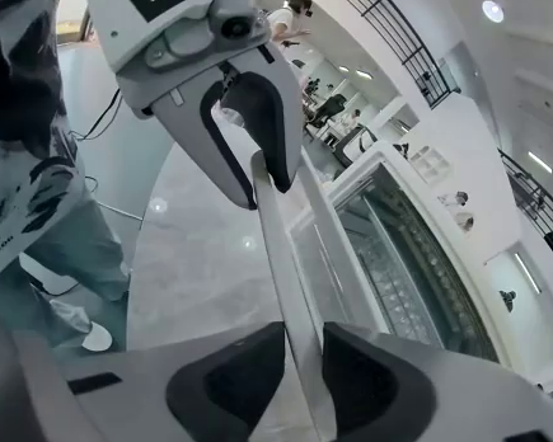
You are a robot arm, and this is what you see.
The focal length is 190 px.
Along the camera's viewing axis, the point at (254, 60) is 4.4 inches out.
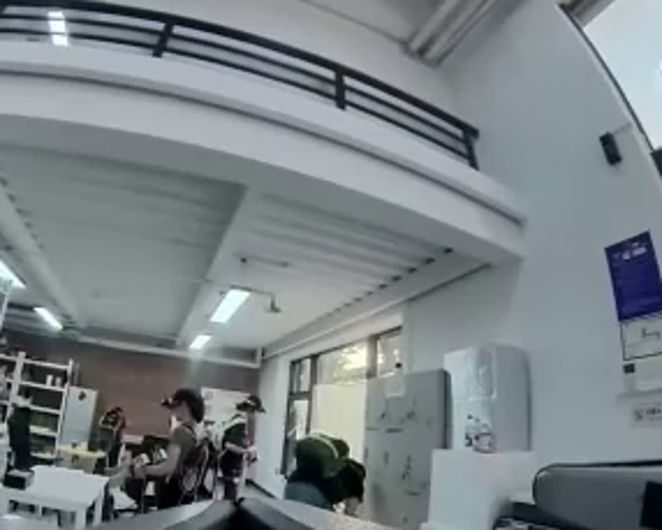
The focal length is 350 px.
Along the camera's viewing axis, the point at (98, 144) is 60.1 inches out.
